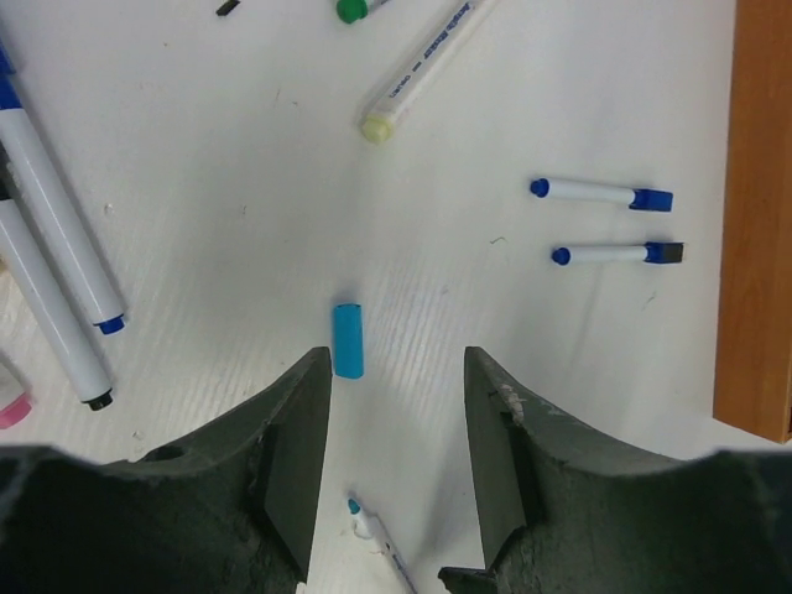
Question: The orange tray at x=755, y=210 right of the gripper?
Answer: Yes.

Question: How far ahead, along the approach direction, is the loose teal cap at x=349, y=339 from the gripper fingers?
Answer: Approximately 1.3 inches.

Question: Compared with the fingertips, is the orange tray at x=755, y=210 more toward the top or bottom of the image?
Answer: Top.

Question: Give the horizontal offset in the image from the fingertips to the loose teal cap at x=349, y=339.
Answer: Left: 0.8 inches.

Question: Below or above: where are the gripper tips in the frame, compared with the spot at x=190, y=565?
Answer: Above.

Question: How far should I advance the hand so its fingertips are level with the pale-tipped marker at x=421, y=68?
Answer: Approximately 4.6 inches.

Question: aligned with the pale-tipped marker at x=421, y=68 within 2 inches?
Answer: Yes.

